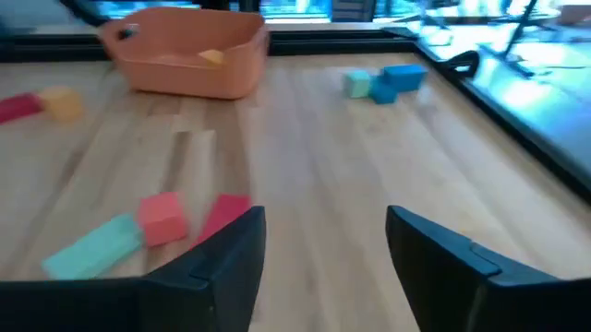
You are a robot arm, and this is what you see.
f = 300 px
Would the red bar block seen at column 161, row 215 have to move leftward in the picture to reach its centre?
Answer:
no
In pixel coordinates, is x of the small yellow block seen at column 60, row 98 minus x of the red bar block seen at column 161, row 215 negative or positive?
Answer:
negative
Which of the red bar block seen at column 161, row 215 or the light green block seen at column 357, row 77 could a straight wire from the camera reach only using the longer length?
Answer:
the light green block
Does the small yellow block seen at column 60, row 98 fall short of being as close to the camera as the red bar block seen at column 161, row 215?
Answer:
yes
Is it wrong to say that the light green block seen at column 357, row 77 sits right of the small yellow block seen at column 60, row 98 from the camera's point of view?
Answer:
no
